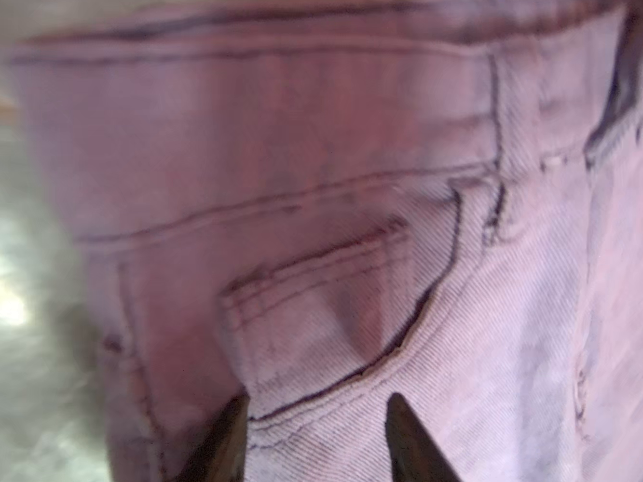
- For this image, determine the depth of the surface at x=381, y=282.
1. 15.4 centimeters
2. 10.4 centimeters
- 2.
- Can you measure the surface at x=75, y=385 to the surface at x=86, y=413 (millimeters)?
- 8 millimeters
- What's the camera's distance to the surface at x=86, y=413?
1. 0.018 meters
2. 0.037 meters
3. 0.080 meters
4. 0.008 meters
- 3.
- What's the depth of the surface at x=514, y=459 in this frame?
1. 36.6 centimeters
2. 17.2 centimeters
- 2.
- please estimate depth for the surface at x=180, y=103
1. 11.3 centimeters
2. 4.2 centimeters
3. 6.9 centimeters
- 3.
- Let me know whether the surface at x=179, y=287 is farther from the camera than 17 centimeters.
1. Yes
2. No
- 2.
